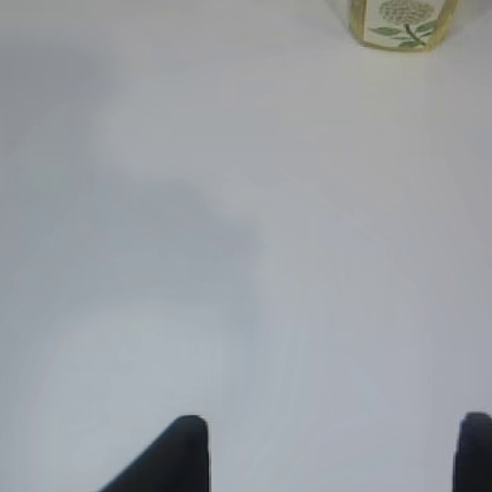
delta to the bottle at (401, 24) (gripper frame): 0.04 m to the right; 0.08 m up; 0.28 m forward
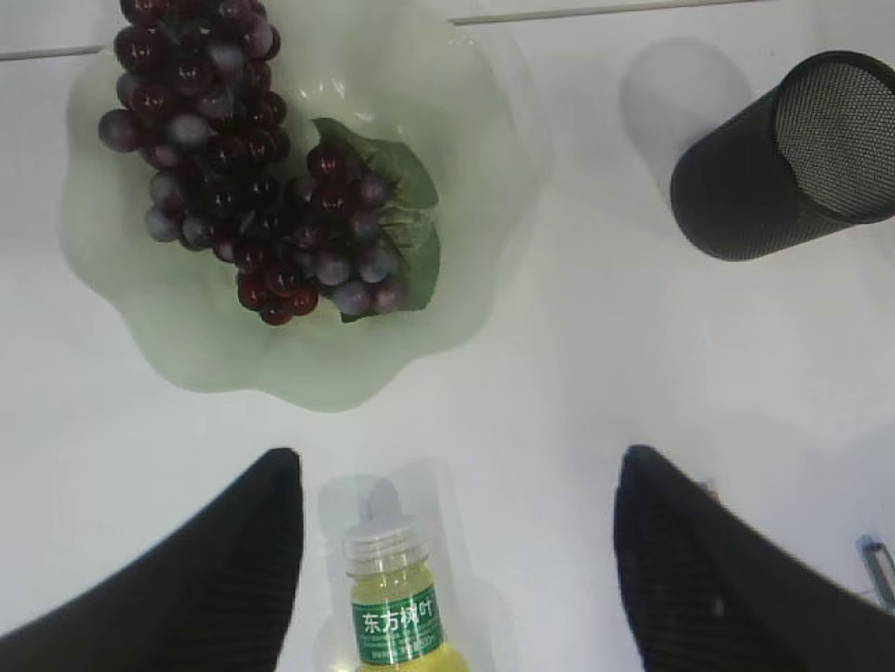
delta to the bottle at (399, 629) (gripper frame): 0.03 m to the left; 0.17 m down; 0.14 m forward
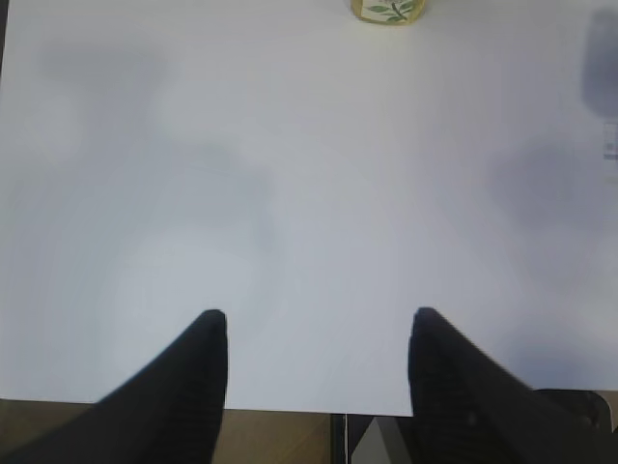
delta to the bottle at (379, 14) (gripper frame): 0.05 m to the right; 0.09 m up; 0.31 m forward
